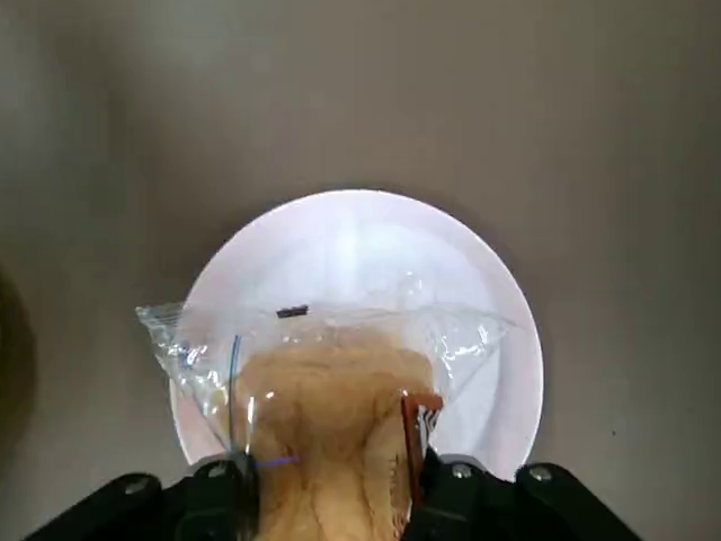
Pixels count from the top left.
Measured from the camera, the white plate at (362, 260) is 23.6 cm away.
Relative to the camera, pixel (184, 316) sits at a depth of 22.7 cm.
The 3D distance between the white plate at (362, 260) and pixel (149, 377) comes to 13.3 cm.
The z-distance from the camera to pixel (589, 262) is 23.6 cm.
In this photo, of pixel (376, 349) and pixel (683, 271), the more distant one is pixel (683, 271).
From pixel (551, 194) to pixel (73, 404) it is 28.7 cm.
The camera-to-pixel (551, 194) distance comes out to 23.9 cm.
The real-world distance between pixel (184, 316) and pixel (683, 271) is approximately 26.7 cm.
